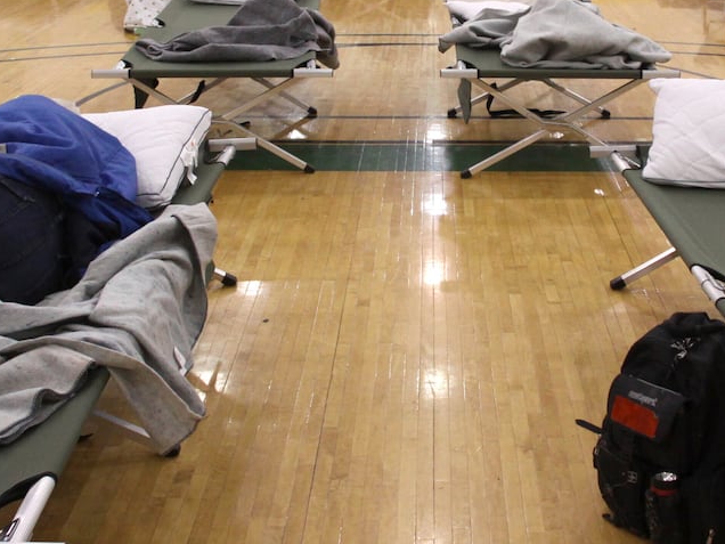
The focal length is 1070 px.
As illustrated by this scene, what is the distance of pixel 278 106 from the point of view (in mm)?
5346

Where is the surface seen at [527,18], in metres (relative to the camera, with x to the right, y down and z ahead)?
(0.69, -1.05, 4.35)

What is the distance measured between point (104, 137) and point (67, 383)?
108 cm

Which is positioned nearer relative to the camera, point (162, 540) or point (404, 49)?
point (162, 540)

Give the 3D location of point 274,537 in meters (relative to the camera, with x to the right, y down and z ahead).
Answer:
(-0.19, 0.57, 2.46)

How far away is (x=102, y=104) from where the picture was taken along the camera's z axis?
217 inches

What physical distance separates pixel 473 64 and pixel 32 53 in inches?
130

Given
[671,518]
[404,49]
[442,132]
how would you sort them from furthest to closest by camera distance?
1. [404,49]
2. [442,132]
3. [671,518]

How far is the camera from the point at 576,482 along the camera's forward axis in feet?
8.55

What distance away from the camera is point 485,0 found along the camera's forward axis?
5.24m

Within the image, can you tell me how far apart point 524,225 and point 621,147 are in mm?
662

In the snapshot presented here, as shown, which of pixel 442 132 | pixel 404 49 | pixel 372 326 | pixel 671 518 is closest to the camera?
pixel 671 518

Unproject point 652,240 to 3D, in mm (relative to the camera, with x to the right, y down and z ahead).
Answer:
(1062, -118, 3880)

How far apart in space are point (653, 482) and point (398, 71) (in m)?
4.14

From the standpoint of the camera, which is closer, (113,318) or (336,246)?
(113,318)

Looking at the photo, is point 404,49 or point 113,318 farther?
point 404,49

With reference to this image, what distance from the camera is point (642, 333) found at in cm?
324

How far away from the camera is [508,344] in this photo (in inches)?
126

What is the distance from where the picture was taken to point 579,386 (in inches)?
117

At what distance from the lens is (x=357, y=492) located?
8.49ft

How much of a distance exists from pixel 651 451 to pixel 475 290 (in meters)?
1.30

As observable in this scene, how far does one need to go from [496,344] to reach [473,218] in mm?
985

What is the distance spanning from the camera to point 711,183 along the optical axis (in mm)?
3214
